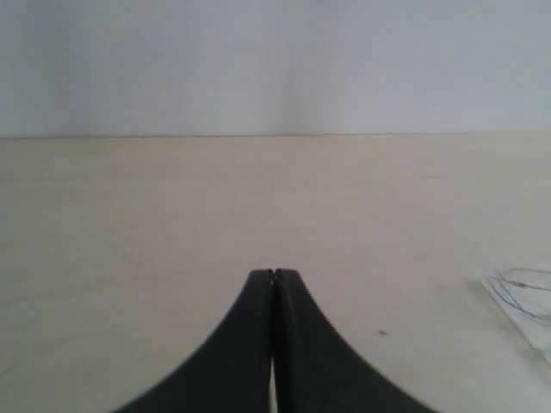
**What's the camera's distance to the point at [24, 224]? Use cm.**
45.6

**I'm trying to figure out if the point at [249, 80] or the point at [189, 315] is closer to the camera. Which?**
point at [189, 315]

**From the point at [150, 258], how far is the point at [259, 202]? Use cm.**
16.6

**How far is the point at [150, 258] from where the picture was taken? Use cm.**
44.5

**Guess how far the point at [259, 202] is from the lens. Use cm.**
55.6

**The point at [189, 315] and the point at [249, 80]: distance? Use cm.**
37.4

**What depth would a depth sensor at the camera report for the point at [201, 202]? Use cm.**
53.7

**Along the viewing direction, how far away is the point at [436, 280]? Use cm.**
48.5

